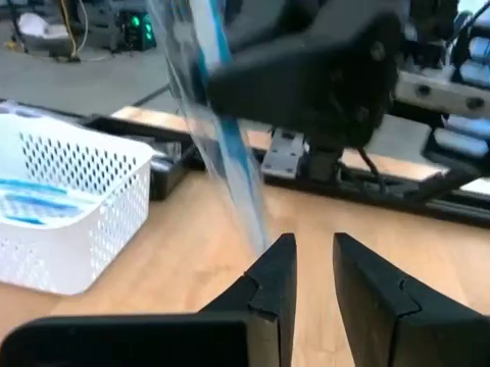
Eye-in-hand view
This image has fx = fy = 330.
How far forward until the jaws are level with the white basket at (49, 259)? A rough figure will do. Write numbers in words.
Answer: Five inches.
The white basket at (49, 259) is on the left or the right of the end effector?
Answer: Left.
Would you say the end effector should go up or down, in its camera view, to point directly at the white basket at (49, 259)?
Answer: Down.
